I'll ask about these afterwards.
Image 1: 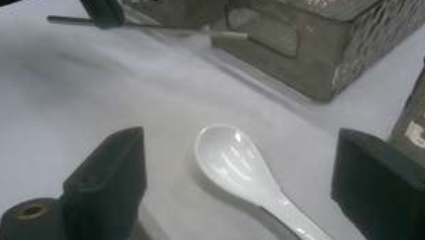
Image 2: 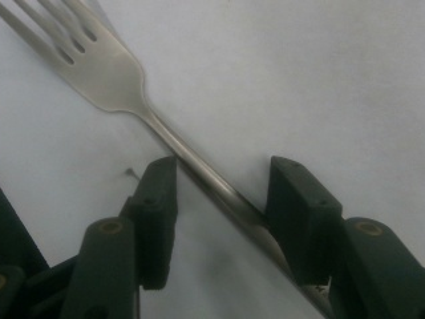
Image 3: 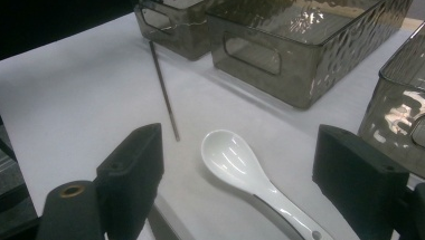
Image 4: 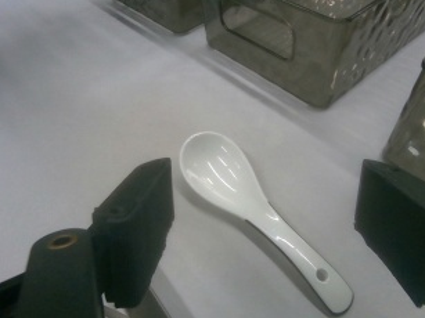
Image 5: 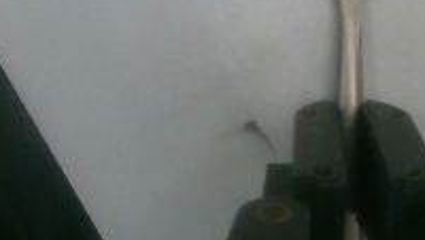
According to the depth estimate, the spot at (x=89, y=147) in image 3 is 10.3 inches from the camera.
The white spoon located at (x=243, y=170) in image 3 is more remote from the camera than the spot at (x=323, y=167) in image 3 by 4.3 inches.
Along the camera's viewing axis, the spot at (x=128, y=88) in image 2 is 4.3 inches out.
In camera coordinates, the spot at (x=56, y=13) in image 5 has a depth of 4.7 inches.
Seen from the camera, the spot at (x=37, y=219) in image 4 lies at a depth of 8.1 inches.
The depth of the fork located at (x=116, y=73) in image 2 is 4.2 inches.
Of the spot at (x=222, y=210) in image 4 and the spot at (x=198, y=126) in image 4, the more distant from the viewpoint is the spot at (x=198, y=126) in image 4.
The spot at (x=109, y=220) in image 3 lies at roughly 2.7 inches from the camera.
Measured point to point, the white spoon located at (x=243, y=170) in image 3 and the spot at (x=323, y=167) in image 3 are 4.4 inches apart.
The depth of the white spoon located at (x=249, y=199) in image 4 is 7.2 inches.
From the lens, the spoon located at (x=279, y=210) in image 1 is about 7.2 inches away.
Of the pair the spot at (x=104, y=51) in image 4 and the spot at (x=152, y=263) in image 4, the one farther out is the spot at (x=104, y=51) in image 4.
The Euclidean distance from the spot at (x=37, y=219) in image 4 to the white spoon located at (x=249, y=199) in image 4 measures 5.5 inches.
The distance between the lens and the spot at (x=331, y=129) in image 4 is 8.9 inches.
